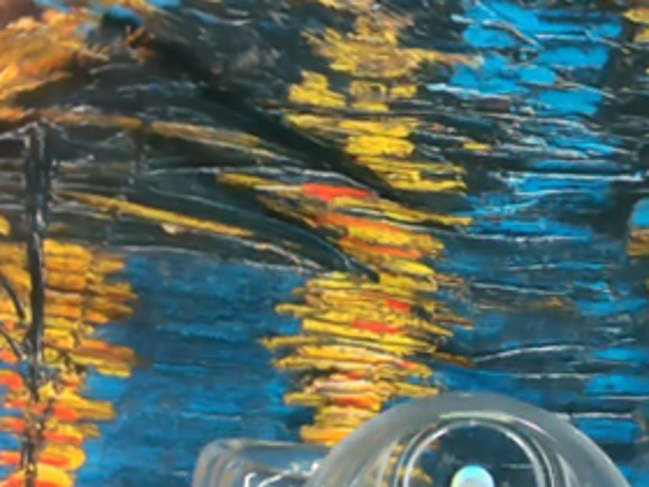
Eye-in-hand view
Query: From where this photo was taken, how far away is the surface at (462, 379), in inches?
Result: 14.7
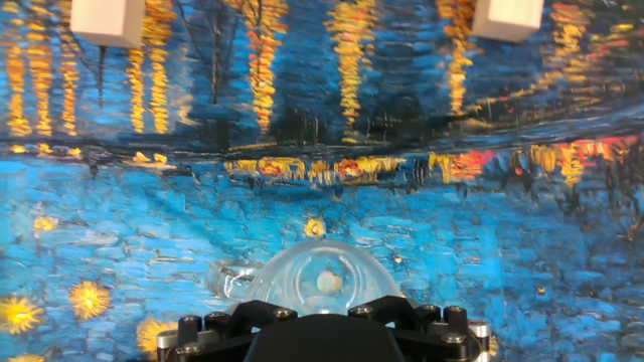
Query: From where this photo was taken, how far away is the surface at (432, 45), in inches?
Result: 22.7
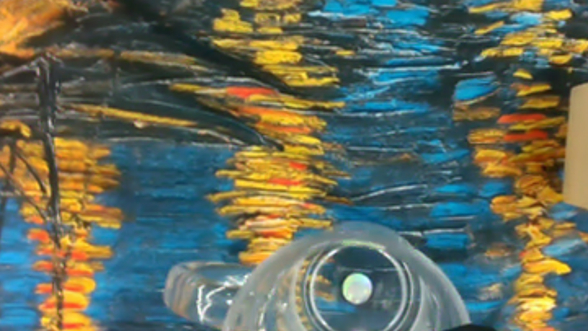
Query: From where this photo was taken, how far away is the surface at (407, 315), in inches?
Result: 15.2
